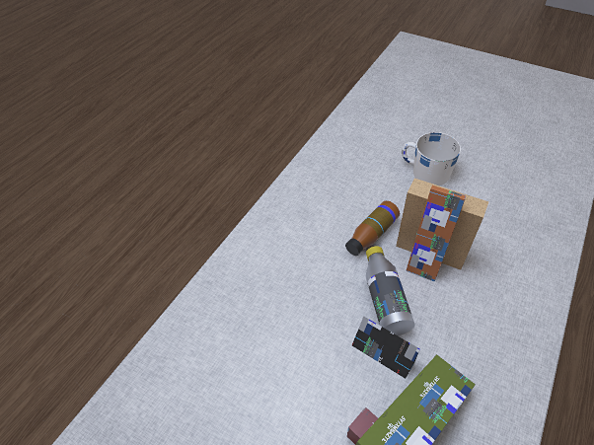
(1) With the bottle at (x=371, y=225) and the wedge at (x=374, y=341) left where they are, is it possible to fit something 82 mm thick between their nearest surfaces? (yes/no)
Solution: yes
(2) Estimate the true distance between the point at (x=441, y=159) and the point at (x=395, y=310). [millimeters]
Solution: 411
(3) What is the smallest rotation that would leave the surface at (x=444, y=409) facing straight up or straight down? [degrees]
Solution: 20
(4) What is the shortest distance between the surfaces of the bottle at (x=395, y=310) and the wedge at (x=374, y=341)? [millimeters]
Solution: 5
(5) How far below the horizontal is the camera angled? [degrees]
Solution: 50
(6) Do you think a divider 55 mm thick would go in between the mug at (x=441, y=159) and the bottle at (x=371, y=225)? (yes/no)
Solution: yes
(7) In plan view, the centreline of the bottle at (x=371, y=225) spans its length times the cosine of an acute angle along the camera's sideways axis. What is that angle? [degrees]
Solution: 49
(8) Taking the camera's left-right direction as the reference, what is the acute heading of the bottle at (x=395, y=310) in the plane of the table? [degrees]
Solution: 82
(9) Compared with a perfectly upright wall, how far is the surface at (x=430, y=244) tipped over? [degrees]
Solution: 14
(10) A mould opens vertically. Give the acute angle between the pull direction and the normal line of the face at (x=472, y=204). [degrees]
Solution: 0
